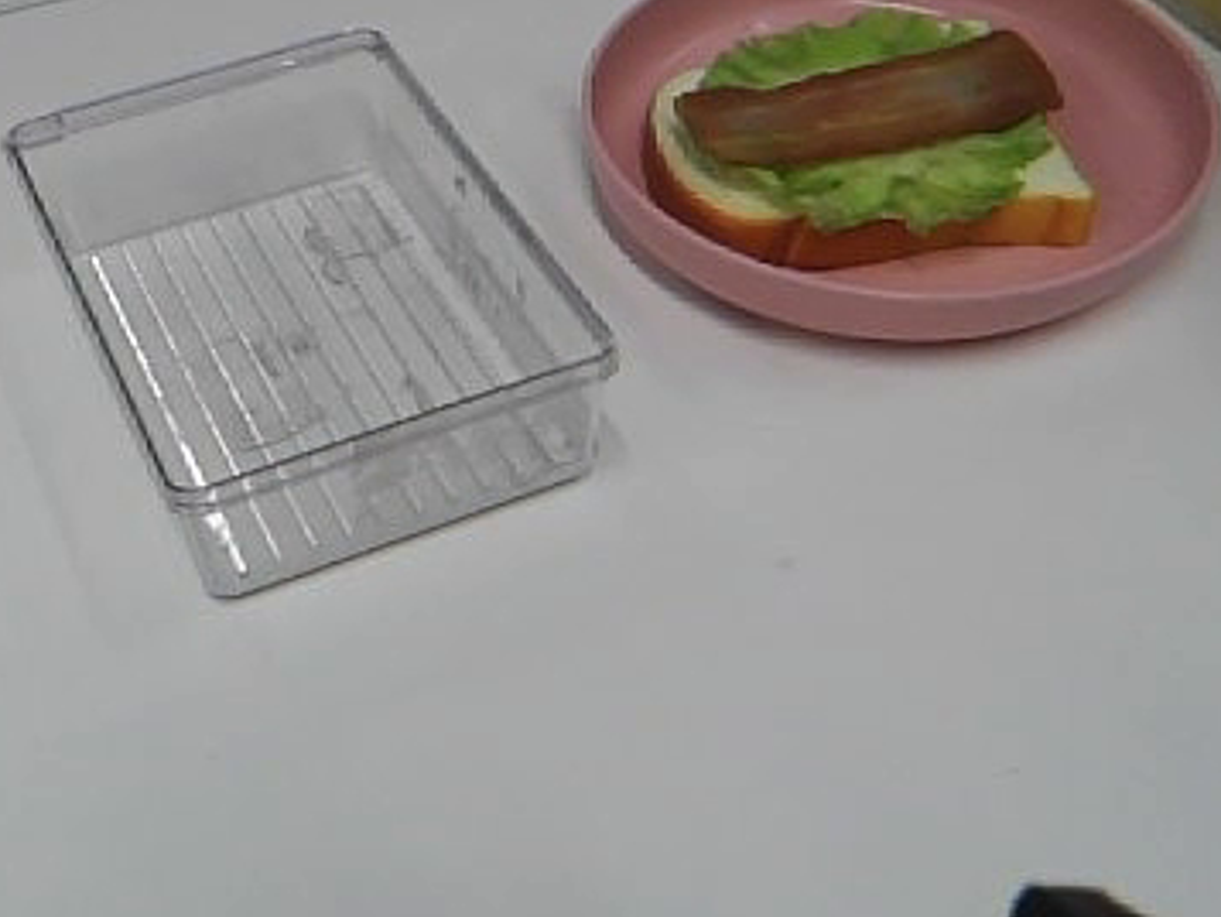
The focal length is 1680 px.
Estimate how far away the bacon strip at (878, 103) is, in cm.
57.6
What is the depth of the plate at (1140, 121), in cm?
54.1
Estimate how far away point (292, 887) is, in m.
0.41
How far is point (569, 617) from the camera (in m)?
0.47
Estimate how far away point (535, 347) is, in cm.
52.0
